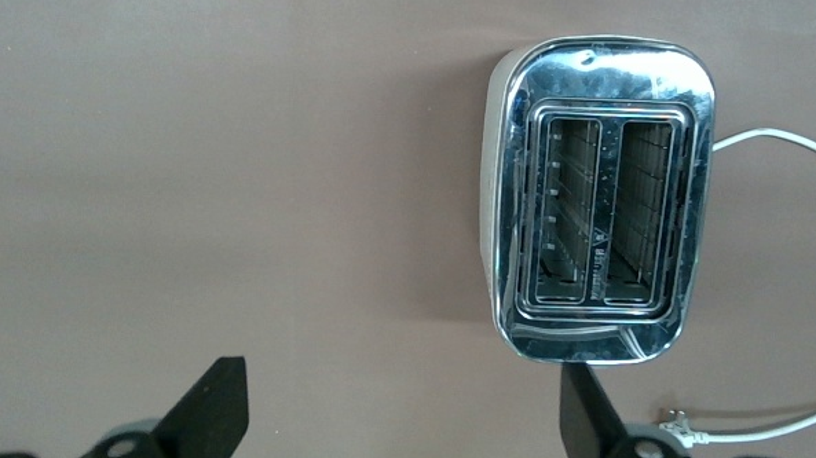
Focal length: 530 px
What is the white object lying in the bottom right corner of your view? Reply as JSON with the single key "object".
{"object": "power plug on a cord"}
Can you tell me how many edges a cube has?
A cube has 12 edges.
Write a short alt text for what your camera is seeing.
A two-slot toaster with a shiny chrome top sits on a plain beige-grey surface, with dark gripper fingers at the bottom edge.
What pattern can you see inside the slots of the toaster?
There is a grid of thin metal wires inside the slots.
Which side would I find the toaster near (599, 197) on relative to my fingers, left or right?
right
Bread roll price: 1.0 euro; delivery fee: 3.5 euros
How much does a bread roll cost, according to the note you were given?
A bread roll costs 1.0 euro.
